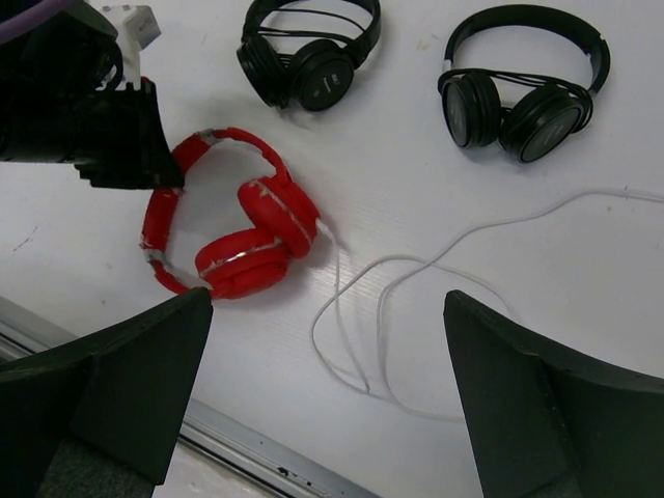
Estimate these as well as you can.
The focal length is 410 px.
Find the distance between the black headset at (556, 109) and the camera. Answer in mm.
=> 336 millimeters.
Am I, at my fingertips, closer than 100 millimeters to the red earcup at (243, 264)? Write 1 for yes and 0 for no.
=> 0
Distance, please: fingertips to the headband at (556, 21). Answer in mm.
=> 419 millimeters.
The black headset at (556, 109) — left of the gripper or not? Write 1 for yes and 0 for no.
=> 0
